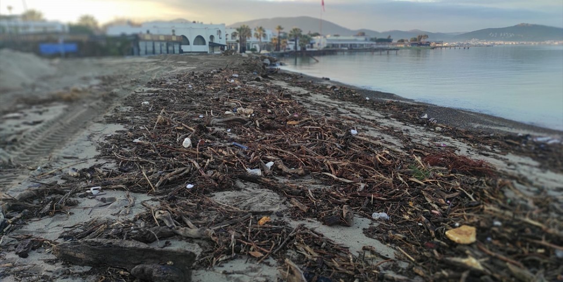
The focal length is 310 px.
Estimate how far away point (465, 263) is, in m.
1.48
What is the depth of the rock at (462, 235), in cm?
167.6
